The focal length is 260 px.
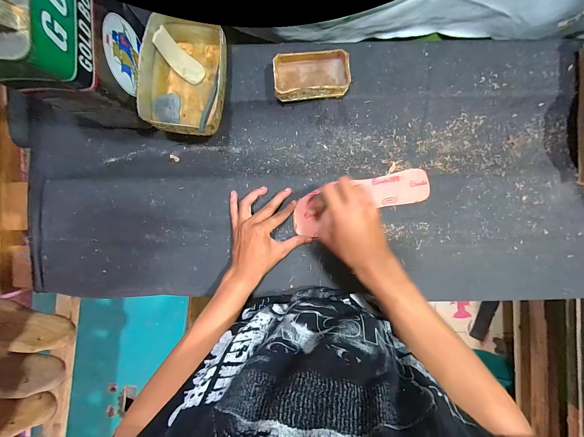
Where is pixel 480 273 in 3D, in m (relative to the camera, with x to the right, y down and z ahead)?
(0.336, 0.099, 0.471)

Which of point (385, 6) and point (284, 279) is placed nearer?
point (284, 279)

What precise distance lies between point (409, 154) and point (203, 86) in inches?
15.72

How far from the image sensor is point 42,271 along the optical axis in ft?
1.62

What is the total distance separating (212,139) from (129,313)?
0.56m

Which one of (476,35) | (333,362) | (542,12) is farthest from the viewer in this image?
(476,35)

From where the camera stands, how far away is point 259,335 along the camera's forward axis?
1.048 ft

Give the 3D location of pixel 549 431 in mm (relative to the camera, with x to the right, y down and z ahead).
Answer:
(904, 748, 926)

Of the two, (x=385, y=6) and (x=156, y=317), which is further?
(x=156, y=317)

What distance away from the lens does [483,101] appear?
489 millimetres

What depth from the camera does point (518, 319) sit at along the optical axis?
1.15 m

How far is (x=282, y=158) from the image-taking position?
1.653 feet

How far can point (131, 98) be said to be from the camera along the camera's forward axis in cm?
40.3

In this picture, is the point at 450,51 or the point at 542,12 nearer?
the point at 450,51

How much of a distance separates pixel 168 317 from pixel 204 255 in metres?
0.37

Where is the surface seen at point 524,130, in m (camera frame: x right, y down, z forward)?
(0.448, -0.171, 0.509)

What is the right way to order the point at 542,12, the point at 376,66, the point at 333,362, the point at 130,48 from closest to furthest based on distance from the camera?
the point at 333,362 < the point at 130,48 < the point at 376,66 < the point at 542,12

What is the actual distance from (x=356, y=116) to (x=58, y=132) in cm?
56.3

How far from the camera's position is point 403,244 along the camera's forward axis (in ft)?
1.57

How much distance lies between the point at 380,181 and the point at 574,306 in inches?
31.05

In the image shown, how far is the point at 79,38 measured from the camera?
30.5 centimetres

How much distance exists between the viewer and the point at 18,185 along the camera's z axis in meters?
0.50

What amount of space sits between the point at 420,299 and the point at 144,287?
1.500 ft
